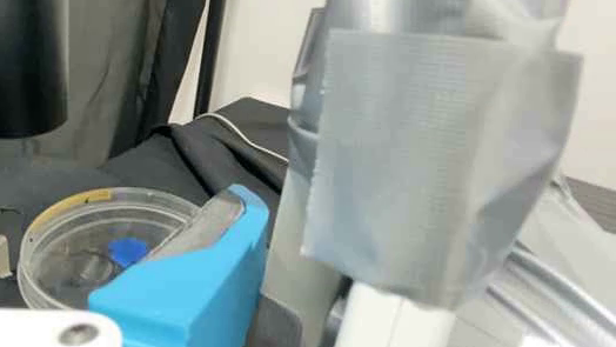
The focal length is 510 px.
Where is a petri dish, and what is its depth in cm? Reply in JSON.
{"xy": [92, 235], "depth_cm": 26.9}
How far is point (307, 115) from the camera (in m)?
0.121
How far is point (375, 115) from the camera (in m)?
0.103
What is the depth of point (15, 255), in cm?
26.1
